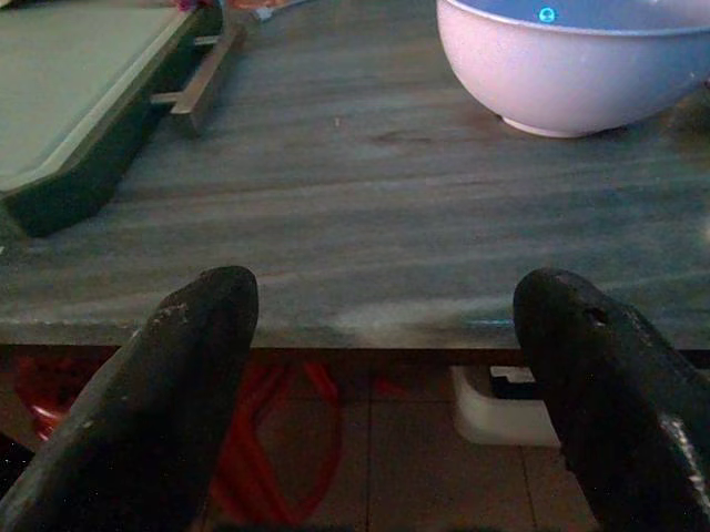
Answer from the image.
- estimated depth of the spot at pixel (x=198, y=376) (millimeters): 67
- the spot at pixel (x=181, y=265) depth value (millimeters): 176
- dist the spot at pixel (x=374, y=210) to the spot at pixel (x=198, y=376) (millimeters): 134
